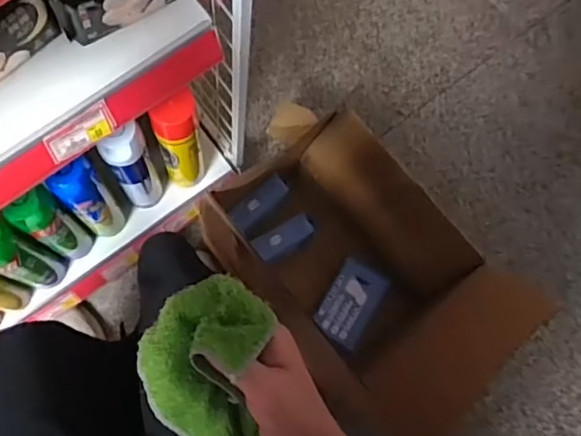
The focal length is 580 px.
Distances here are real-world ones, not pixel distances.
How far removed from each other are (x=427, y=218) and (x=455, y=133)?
0.942ft

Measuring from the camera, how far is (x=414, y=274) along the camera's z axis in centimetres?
102.3

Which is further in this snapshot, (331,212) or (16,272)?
(331,212)

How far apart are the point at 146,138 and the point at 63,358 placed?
322 millimetres

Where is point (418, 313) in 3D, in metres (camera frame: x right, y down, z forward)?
(0.218, 0.165, 1.040)

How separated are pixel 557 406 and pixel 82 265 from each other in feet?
2.80

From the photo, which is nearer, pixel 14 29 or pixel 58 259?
pixel 14 29

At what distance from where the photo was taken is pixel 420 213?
38.45 inches

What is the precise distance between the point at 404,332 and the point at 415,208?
0.759ft

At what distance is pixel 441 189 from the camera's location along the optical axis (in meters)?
1.17

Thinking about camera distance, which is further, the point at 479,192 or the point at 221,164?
the point at 479,192

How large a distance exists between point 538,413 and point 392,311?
0.997ft

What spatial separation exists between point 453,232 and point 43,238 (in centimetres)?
62.2

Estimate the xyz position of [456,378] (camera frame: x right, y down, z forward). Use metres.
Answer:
(0.280, 0.274, 1.037)

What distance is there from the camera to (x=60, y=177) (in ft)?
2.28

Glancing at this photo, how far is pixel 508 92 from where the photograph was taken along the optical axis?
1199mm

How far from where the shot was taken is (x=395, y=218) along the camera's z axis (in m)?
1.01

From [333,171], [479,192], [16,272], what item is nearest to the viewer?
[16,272]

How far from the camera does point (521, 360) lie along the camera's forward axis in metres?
1.08

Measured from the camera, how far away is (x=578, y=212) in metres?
1.16

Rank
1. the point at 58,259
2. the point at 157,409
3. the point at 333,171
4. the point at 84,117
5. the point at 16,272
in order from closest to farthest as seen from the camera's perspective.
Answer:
the point at 157,409, the point at 84,117, the point at 16,272, the point at 58,259, the point at 333,171

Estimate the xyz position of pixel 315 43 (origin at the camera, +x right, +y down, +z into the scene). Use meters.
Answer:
(0.049, -0.356, 1.196)

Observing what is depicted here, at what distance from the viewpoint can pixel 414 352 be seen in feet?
3.46
